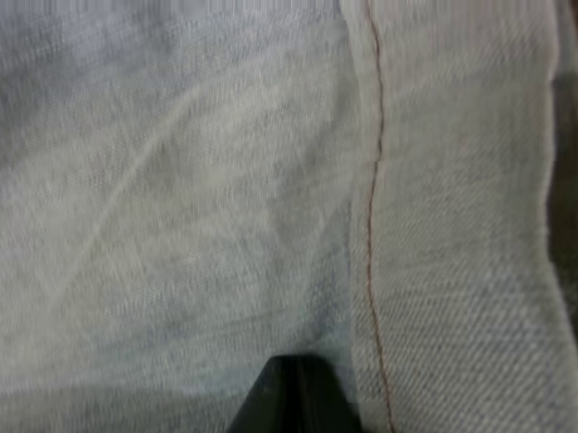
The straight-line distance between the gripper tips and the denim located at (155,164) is 6 centimetres.
